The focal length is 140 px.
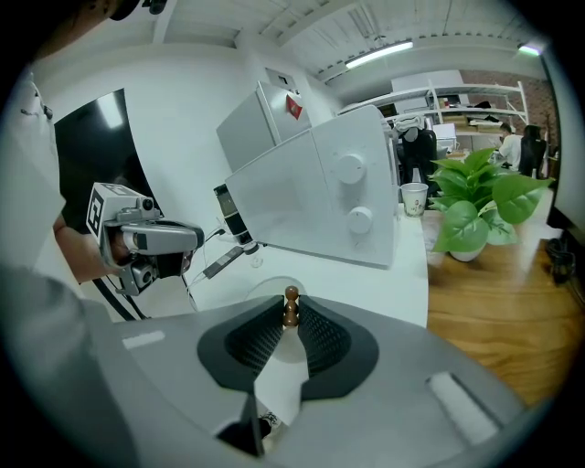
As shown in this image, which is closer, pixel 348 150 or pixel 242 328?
pixel 242 328

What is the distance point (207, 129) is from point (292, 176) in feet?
3.768

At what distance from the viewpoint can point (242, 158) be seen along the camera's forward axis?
89.9cm

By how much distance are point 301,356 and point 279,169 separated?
0.310 m

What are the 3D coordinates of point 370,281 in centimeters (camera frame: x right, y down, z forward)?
(13.7, 8.9, 21.9)

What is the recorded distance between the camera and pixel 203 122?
0.808 meters

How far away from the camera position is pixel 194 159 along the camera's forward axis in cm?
82.3

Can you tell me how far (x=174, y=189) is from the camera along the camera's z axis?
756mm

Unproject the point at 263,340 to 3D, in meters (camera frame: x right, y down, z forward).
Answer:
(-0.020, 0.073, 0.077)

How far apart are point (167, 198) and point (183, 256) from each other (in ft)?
3.045

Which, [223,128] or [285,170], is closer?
[285,170]

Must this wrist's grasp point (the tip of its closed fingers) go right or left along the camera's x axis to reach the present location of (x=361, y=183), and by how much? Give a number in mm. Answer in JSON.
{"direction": "right", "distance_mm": 102}

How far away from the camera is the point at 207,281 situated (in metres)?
0.392

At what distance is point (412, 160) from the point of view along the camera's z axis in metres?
1.082

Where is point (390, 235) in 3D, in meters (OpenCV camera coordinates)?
(0.149, 0.007, 0.185)

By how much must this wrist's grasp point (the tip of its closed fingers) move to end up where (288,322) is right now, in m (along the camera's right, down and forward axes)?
(0.003, 0.019, -0.009)

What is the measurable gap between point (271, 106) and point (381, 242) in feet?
2.883

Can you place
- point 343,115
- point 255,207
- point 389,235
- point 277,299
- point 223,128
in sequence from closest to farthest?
point 277,299 < point 343,115 < point 389,235 < point 255,207 < point 223,128

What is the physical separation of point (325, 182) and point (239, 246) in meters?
0.458

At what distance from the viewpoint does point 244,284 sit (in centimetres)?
32.8

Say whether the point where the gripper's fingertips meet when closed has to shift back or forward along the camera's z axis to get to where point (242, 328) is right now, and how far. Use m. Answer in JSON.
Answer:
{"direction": "back", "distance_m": 0.045}

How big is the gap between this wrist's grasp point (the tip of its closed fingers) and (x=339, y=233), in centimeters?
17.5

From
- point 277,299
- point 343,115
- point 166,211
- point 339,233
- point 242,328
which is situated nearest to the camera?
point 242,328

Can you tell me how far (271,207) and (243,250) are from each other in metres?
0.241

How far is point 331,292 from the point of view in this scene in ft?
0.758

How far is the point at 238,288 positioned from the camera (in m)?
0.323
